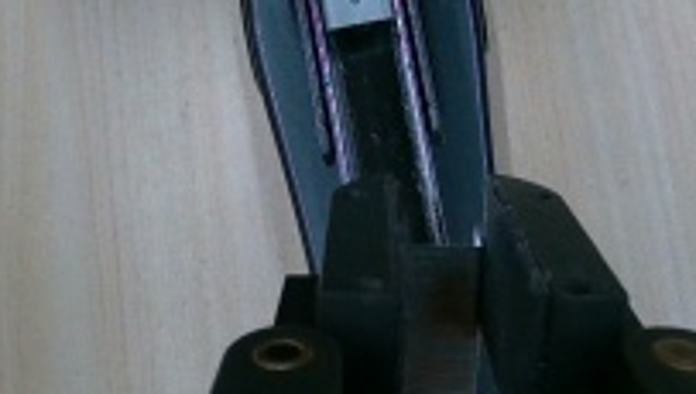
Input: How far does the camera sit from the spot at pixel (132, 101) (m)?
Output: Maybe 0.181 metres.
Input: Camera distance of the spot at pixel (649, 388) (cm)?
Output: That's 6.6 centimetres.
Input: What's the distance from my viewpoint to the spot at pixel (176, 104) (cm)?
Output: Maybe 18.0 centimetres.
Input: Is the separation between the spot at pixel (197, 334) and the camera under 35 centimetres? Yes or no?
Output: Yes.
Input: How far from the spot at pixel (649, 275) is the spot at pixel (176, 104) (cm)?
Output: About 11.7 centimetres.
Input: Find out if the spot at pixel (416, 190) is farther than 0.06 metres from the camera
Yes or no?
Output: Yes.
